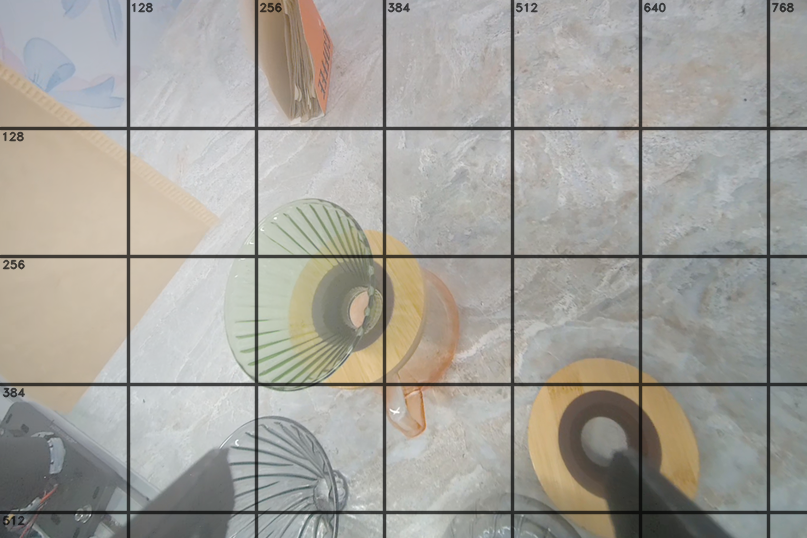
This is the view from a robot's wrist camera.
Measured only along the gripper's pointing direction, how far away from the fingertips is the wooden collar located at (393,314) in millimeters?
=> 146 mm.
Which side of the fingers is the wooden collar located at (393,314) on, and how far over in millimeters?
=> Left by 15 mm.
